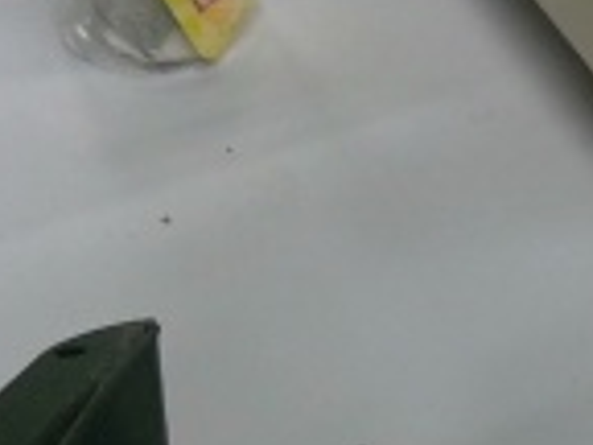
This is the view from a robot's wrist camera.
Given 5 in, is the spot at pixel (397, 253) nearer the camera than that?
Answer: nope
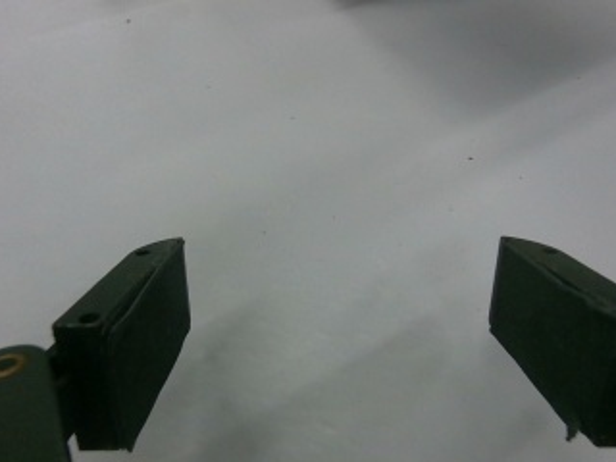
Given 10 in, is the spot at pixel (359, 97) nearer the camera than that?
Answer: yep
